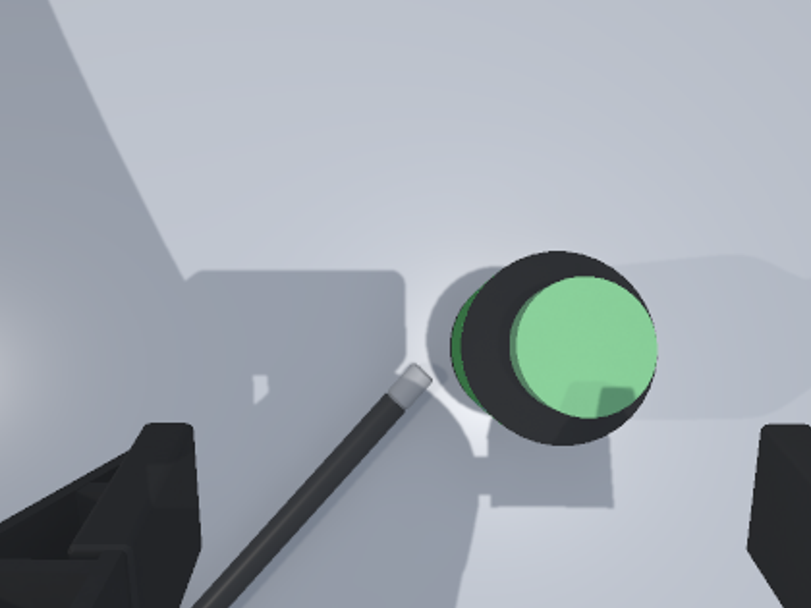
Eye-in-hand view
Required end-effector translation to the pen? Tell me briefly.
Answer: Looks like 1.7 inches to the left, 3.7 inches down and 5.2 inches forward.
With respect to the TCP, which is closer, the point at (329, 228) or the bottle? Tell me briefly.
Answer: My pick is the bottle.
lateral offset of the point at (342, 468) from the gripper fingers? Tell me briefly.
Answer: Around 1.1 inches to the left.
